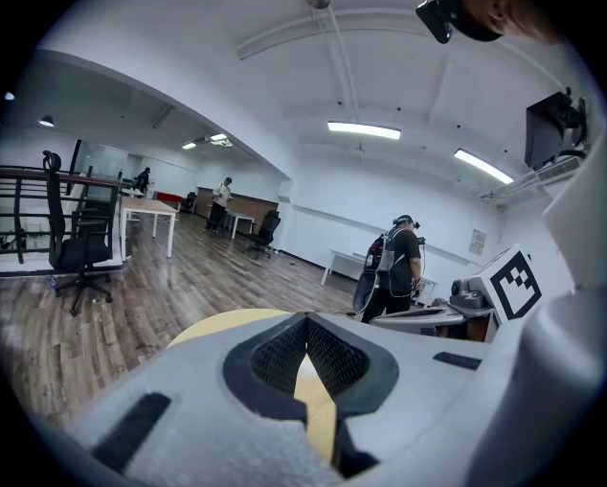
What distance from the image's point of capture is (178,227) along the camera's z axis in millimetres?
3493

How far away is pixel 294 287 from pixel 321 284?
2.339 feet

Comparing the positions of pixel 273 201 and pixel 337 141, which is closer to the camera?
pixel 337 141

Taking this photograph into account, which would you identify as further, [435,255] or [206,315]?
[435,255]

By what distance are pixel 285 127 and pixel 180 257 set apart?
362.8 cm

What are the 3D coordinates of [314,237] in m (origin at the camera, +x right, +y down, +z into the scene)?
(0.305, -0.174, 3.994)

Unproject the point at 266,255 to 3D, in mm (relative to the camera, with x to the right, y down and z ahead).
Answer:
(-977, 319, 3766)

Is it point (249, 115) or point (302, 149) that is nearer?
point (249, 115)

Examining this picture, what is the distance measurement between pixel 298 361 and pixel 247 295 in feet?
6.452

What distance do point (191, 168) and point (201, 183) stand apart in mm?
848

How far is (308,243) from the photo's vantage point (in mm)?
4066

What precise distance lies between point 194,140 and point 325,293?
6607 mm

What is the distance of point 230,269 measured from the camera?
2.358 metres

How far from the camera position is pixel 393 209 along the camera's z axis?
10.309 feet

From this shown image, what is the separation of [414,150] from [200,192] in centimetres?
779.3

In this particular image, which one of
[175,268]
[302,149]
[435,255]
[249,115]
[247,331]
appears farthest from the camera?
[302,149]

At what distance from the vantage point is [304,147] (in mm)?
3793

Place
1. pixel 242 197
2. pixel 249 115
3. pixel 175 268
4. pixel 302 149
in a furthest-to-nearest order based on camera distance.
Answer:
1. pixel 242 197
2. pixel 302 149
3. pixel 249 115
4. pixel 175 268

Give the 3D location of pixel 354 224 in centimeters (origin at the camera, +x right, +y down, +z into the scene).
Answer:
(130.2, -47.4, 354.0)

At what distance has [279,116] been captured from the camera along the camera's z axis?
2.620 m

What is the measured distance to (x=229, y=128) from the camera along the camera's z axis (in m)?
1.872

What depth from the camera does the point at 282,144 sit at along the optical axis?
123.24 inches

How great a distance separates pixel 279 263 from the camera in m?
3.512
